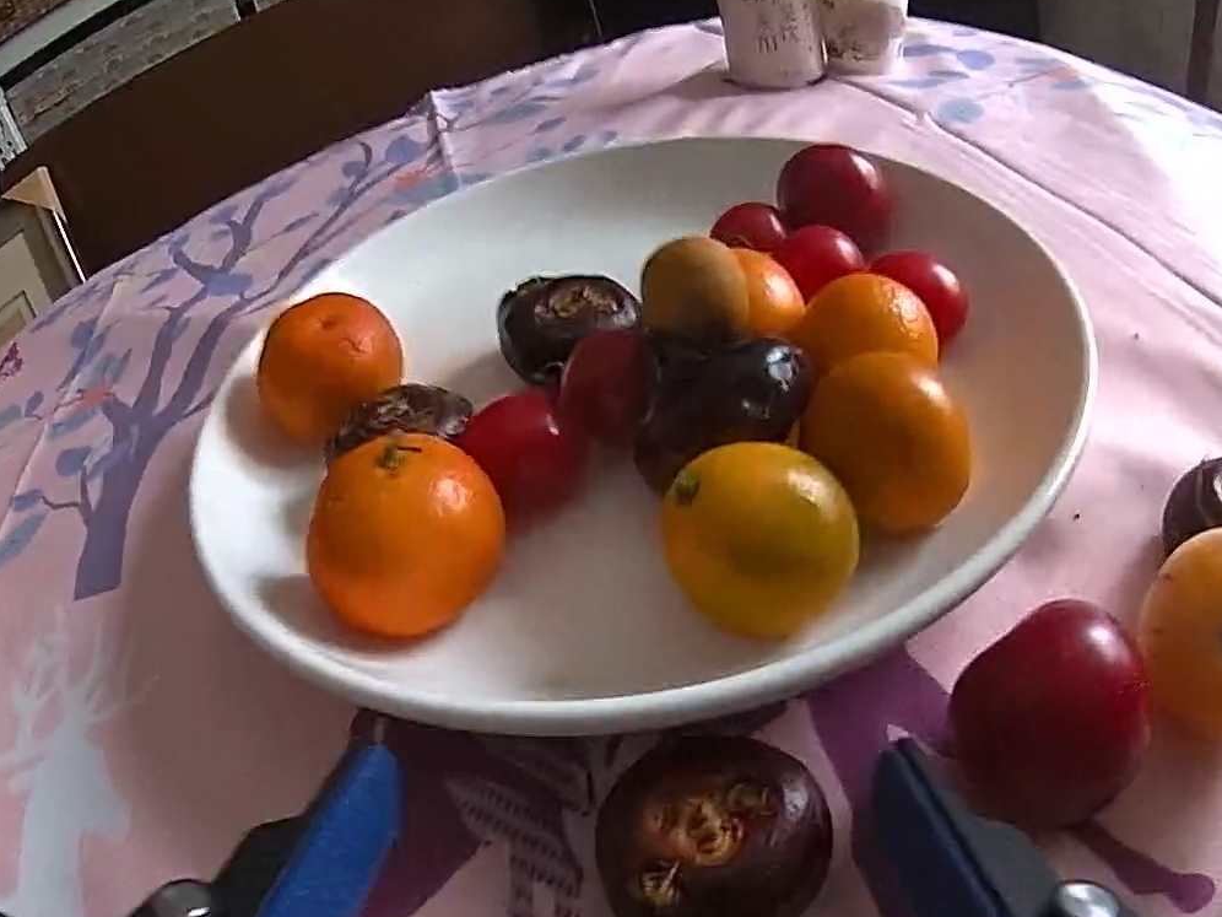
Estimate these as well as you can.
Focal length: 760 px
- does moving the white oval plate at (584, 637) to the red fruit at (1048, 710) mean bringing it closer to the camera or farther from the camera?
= closer
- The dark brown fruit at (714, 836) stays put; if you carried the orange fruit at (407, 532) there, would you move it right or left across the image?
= right
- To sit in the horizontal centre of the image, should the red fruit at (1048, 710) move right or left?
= left
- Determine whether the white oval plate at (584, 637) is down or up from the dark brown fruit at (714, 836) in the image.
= up
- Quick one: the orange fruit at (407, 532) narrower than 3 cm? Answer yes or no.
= no
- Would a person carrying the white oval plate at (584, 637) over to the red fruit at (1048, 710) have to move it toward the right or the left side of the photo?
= right
